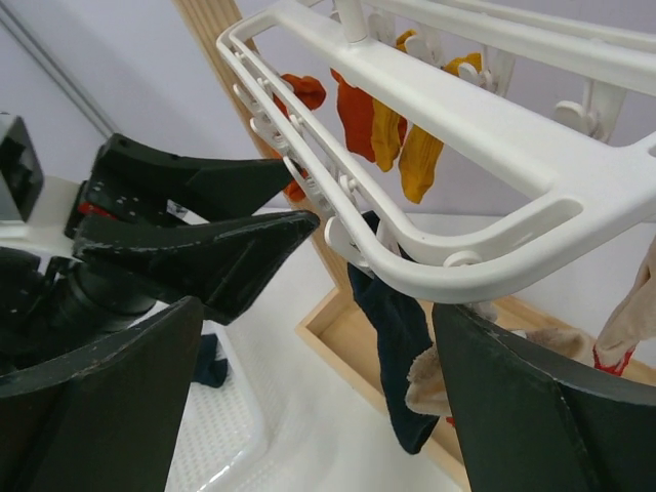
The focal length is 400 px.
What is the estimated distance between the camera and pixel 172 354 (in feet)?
0.391

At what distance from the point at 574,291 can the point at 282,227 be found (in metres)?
0.530

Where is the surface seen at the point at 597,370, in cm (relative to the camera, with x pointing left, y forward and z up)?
(-5.5, 8.1, -2.5)

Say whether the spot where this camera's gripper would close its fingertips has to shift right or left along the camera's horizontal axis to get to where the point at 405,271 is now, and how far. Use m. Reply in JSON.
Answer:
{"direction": "right", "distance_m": 0.026}

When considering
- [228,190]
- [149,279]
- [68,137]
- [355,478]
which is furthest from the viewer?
[68,137]

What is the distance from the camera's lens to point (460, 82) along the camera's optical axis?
0.551ft

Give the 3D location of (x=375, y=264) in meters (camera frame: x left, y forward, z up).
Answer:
(-0.015, 0.123, -0.005)

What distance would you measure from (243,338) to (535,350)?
26.79 inches

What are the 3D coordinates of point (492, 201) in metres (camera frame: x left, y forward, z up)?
(-0.285, 0.694, 0.083)

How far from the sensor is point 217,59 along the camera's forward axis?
14.21 inches

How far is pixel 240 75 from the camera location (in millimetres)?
270

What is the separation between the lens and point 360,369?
611mm

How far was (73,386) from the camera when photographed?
72 mm

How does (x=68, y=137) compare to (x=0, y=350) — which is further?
(x=68, y=137)

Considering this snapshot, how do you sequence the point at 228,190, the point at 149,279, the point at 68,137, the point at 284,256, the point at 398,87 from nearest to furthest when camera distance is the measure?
1. the point at 398,87
2. the point at 149,279
3. the point at 284,256
4. the point at 228,190
5. the point at 68,137

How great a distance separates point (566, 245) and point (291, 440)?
56.9cm

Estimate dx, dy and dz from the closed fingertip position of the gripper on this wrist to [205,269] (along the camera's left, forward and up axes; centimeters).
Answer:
(6.5, 7.6, 0.9)

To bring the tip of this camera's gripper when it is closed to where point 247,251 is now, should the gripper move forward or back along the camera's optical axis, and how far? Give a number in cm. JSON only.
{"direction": "forward", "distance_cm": 7.9}

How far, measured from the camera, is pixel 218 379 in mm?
681

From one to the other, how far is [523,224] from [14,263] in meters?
0.270

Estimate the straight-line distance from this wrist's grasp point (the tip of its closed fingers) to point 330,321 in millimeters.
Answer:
536

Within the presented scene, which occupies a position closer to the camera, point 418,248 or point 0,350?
point 418,248

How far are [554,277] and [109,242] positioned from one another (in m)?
0.613

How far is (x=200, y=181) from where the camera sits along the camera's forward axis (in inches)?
10.19

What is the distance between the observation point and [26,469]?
0.209ft

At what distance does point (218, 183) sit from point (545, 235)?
20.7cm

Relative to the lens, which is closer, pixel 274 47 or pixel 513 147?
pixel 513 147
